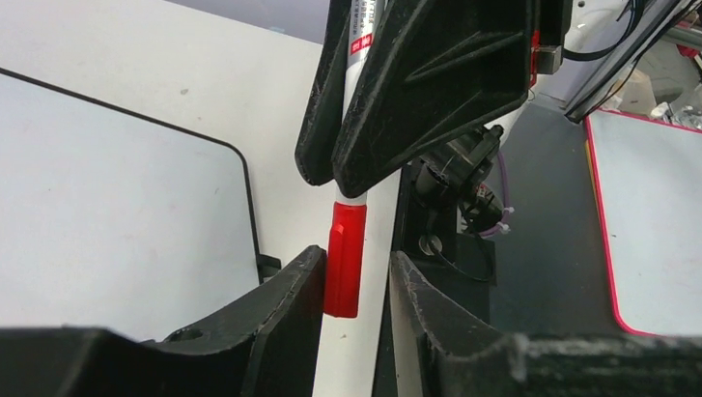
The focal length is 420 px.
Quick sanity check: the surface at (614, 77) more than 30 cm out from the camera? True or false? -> true
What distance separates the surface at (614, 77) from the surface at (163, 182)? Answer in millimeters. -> 673 mm
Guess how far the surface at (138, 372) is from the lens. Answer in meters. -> 0.040 m
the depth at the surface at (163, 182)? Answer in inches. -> 16.1 in
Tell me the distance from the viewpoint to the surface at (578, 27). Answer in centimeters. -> 41.4 cm
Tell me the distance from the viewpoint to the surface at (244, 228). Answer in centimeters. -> 44.8 cm
